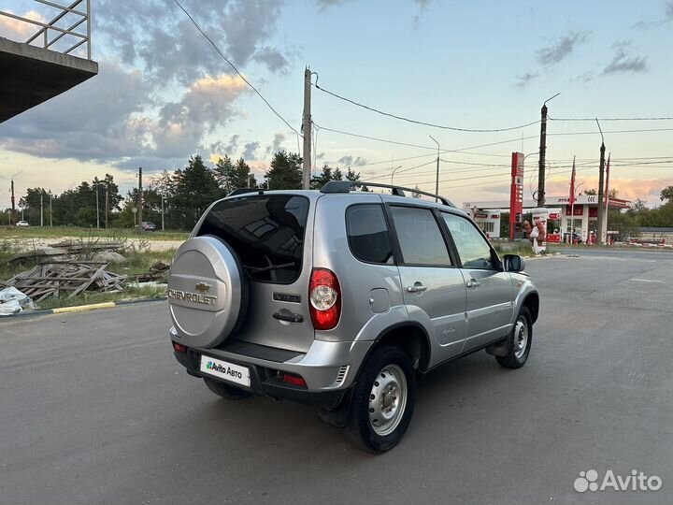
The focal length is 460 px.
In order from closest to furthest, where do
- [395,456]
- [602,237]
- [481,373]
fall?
[395,456]
[481,373]
[602,237]

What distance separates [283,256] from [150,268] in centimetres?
1099

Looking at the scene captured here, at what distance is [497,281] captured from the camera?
459 centimetres

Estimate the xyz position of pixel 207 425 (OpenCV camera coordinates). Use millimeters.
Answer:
(-1040, 1392, 3705)

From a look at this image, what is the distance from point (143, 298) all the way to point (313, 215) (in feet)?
26.0

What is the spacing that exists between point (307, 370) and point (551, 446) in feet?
6.52

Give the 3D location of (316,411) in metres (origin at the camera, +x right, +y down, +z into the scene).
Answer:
(-0.17, 1.37, 3.98)

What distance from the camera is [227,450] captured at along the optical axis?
3311 millimetres

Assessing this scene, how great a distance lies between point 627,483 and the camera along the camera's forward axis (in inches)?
116

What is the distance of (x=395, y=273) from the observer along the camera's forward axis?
333cm

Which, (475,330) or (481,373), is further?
(481,373)

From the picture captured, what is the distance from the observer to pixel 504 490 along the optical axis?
284 cm

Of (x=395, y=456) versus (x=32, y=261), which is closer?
(x=395, y=456)

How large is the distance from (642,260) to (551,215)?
3021 cm

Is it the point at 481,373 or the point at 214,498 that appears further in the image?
the point at 481,373

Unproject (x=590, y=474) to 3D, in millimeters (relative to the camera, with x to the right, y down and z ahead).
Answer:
(1676, 1466, 3047)

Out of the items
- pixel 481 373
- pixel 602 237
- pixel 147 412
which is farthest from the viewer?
pixel 602 237

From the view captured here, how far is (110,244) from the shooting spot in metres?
15.6

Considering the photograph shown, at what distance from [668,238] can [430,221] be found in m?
75.1

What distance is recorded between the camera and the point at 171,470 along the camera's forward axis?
9.96 feet

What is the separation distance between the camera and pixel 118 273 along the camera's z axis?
1277cm

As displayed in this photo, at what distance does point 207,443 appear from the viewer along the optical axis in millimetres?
3412

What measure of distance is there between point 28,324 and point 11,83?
6.84 metres
